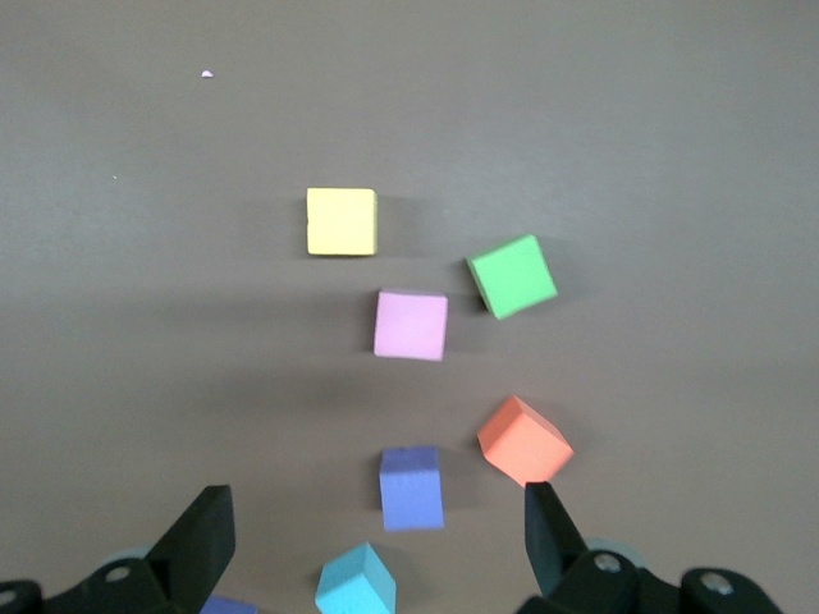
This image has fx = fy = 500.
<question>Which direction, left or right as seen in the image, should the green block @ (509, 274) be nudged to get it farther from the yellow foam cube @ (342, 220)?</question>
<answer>right</answer>
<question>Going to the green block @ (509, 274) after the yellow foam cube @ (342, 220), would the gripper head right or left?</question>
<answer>right</answer>
